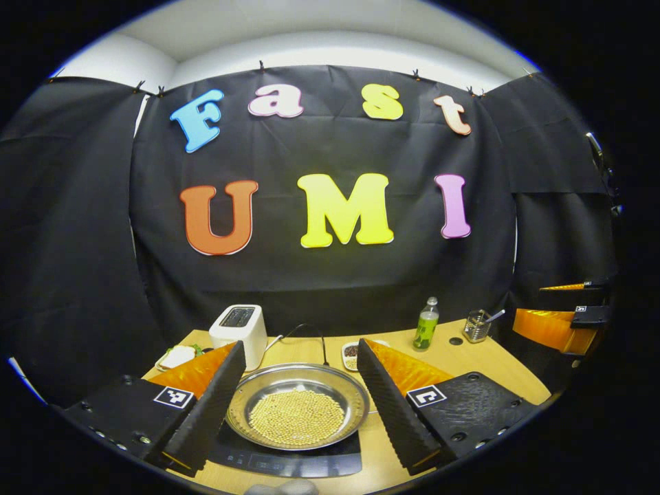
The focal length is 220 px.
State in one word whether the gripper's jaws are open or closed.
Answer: Open
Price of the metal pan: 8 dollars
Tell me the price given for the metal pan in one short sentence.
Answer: The metal pan costs 8 dollars.
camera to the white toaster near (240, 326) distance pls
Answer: I'd say 52.6cm.
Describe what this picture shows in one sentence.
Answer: A fisheye view shows a gripper over a wooden table with a metal pan of small yellowish pieces on a black cooktop, a white appliance and a bottle, in front of a black curtain with colourful letters spelling "Fast UMI".
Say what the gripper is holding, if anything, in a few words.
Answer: Nothing, it's empty.
